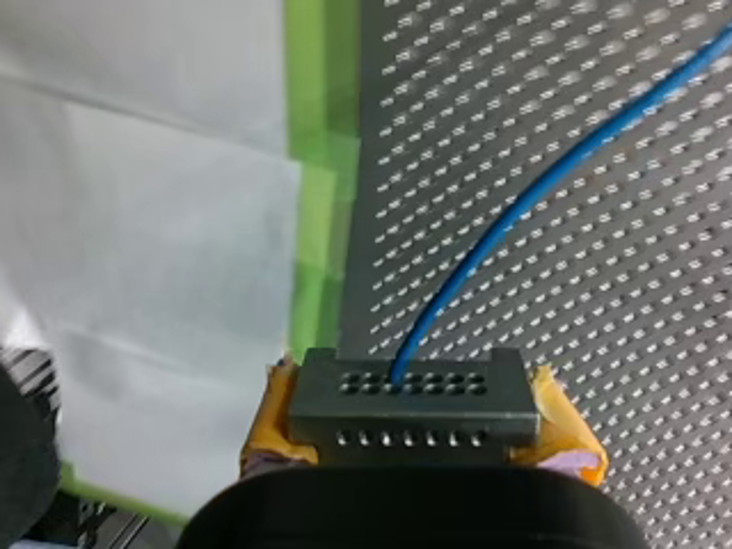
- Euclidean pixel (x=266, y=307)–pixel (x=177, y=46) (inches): 8.1
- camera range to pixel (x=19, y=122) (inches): 22.3
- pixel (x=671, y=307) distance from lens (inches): 17.7
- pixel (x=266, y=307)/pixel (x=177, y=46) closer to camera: pixel (x=177, y=46)
